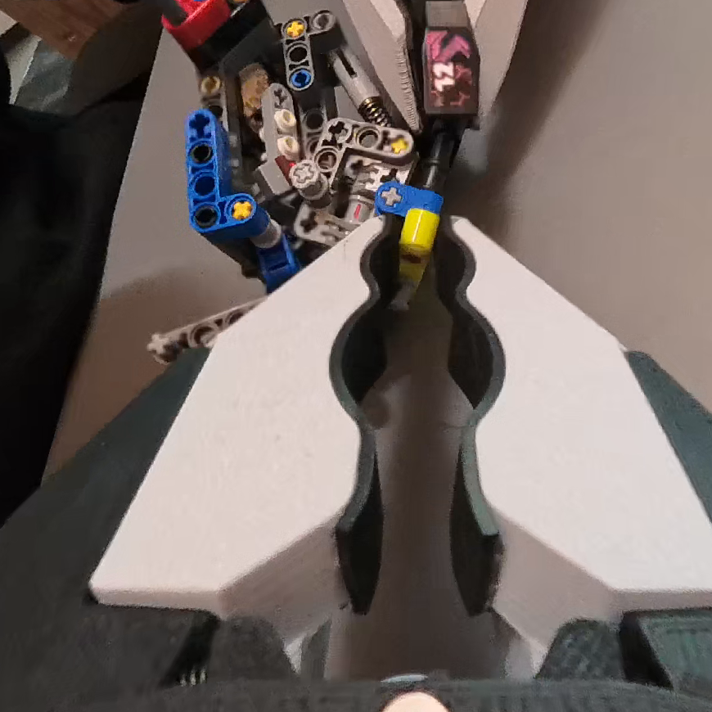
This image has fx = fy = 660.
distant one of pixel (248, 435), pixel (387, 132) = pixel (387, 132)
pixel (320, 677) camera depth = 0.168 m
pixel (505, 28) range from camera = 0.148 m
true distance pixel (387, 529) to pixel (248, 435) = 0.095 m
sensor-to-pixel (387, 529) distance = 0.170 m
pixel (387, 132) to pixel (556, 45) dist = 0.074 m
